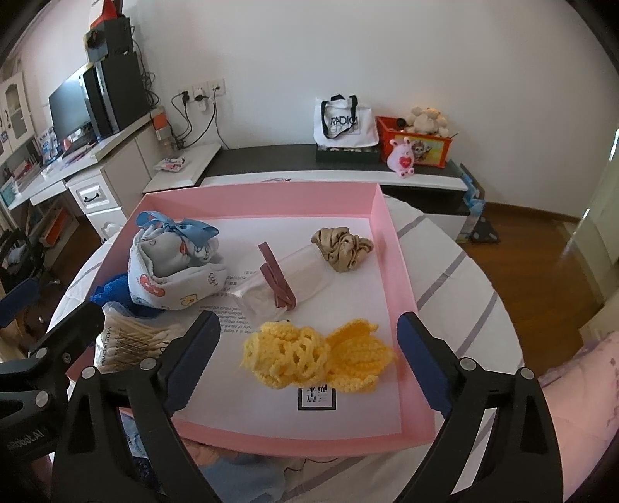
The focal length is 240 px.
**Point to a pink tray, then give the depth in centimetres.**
(391,248), 20.4 centimeters

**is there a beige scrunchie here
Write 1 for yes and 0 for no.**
1

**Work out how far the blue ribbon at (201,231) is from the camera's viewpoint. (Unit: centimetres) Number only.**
18.6

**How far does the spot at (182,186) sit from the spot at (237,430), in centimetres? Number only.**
102.5

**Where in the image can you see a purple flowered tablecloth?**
Purple flowered tablecloth not visible

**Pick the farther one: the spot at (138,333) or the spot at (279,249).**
spot at (279,249)

